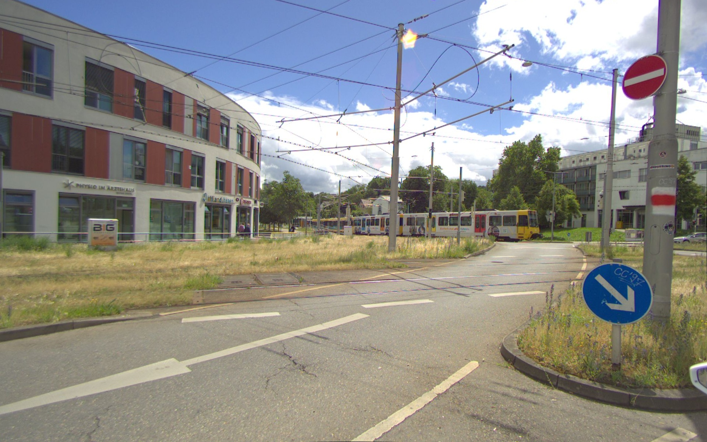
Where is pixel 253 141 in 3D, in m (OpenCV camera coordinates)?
(-11.75, -9.06, 41.57)

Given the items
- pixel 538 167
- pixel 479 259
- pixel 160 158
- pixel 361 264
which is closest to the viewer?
pixel 361 264

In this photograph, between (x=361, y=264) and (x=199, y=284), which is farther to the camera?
(x=361, y=264)

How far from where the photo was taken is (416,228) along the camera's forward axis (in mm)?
50447

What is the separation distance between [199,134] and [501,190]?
67009mm

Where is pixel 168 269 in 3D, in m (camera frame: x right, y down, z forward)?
(-5.26, 1.24, 10.18)

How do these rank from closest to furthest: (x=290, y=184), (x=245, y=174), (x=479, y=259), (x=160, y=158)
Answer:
(x=479, y=259)
(x=160, y=158)
(x=245, y=174)
(x=290, y=184)

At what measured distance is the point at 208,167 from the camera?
102 feet

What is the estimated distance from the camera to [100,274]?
30.2 feet

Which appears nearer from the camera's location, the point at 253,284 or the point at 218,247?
the point at 253,284

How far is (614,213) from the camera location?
67768 mm

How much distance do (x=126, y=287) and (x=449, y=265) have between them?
9.36 meters

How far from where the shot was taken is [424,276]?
32.7 feet

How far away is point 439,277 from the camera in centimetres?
987

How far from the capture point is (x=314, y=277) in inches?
372

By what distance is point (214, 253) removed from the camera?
14744 mm

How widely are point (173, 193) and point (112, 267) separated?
18.3m

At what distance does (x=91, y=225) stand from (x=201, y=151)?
1505 centimetres

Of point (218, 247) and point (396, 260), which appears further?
point (218, 247)

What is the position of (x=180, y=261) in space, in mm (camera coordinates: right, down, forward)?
(-5847, 1213, 12076)

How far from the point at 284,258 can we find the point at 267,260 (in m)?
0.60

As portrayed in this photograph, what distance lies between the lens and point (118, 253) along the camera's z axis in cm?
1429

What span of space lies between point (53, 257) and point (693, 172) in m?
75.9
